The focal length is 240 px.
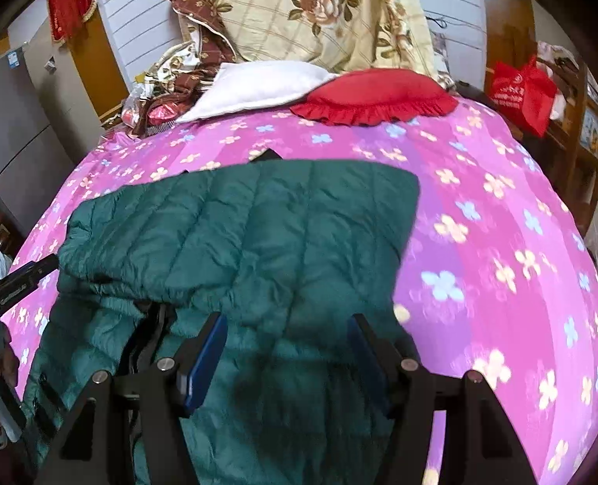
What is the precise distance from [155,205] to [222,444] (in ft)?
0.717

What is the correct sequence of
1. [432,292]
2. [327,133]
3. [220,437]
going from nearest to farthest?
[220,437]
[432,292]
[327,133]

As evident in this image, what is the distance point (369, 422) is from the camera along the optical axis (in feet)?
0.373

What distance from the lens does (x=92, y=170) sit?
1.748 feet

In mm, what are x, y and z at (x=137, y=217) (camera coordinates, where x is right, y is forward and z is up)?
(-157, 194, 27)

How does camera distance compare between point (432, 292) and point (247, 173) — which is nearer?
point (432, 292)

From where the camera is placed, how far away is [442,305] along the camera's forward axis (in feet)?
0.599

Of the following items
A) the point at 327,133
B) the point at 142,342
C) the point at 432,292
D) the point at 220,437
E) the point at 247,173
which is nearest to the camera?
the point at 220,437

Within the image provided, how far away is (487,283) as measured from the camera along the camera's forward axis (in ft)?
0.610

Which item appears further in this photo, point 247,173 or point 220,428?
point 247,173

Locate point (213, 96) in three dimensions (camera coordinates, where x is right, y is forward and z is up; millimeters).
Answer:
(-227, 541, 409)

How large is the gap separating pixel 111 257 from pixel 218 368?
0.133m

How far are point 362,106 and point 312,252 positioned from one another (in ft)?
1.294

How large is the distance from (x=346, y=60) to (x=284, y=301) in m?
0.937

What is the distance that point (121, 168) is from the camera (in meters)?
0.506

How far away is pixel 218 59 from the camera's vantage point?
672 millimetres

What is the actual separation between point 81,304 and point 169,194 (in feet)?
0.599

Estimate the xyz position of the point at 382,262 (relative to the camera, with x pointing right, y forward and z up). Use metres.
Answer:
(0.059, 0.160, -0.013)

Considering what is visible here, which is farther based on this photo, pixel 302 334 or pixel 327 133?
pixel 327 133

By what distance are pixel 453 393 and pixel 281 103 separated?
23.69 inches

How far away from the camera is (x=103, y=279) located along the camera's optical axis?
0.170 metres

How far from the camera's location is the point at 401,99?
42.8cm

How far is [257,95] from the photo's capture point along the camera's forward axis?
516 mm
